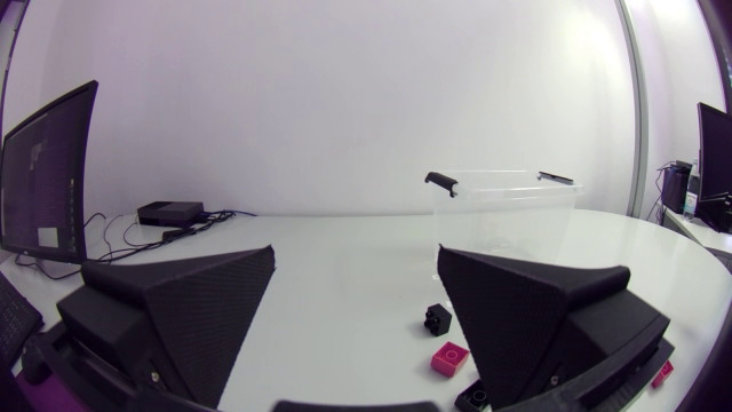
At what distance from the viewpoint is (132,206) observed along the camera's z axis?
0.805 metres

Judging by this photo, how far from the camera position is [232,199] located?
0.803 m

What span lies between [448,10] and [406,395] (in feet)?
3.095

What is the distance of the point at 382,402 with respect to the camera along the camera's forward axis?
0.631 feet

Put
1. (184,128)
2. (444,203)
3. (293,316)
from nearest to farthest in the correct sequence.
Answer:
(293,316), (444,203), (184,128)

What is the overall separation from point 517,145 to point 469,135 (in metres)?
0.197

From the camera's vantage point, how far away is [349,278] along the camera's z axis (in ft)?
1.465

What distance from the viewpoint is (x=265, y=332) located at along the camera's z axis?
0.974 feet

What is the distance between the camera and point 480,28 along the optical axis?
0.671 m

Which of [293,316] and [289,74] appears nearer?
[293,316]

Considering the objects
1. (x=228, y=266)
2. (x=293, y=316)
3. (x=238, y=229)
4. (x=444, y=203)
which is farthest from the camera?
(x=238, y=229)

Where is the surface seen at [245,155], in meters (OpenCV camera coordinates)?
(-0.351, -0.102, 0.774)

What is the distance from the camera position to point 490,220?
13.41 inches

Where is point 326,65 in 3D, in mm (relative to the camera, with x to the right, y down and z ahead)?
(-86, -362, 714)

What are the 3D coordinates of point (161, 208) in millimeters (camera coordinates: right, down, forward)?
(-625, 71, 668)

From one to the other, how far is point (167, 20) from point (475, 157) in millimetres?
1254

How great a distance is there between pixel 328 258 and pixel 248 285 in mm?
463

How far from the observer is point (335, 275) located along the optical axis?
0.458 m

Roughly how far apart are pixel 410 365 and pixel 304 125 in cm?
68.1

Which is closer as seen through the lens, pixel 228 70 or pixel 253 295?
pixel 253 295

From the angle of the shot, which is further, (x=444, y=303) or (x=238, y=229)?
(x=238, y=229)

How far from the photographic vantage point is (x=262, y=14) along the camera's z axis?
0.667 meters

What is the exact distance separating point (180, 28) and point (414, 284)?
1.095m
